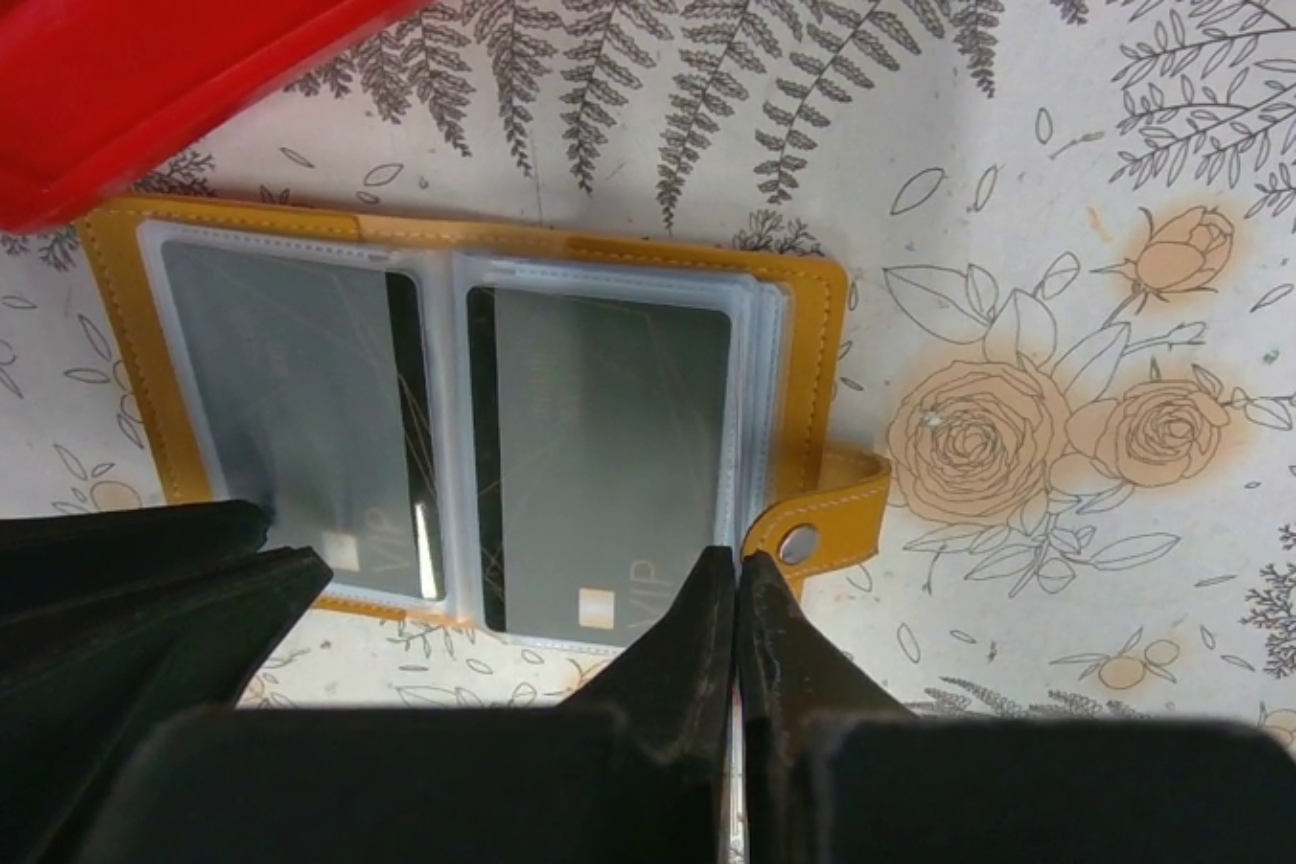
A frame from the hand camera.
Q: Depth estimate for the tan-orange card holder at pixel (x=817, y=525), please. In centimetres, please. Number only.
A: 16.8
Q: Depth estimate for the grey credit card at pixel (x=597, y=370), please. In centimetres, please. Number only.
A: 17.2
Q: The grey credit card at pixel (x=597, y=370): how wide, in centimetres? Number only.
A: 5.4
